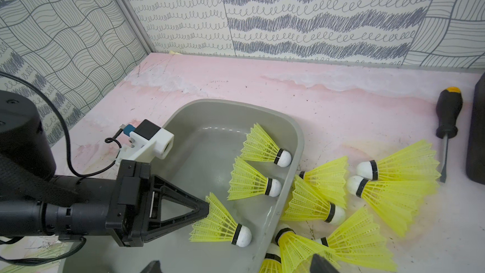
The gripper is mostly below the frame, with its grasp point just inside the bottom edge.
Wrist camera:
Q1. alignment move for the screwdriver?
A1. 12.5in to the right; 1.4in up

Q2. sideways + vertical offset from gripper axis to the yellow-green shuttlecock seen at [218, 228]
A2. 0.9in to the left; 3.6in down

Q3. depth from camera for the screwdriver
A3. 10.9in

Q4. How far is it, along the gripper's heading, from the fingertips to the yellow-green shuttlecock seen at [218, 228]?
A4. 4.7in

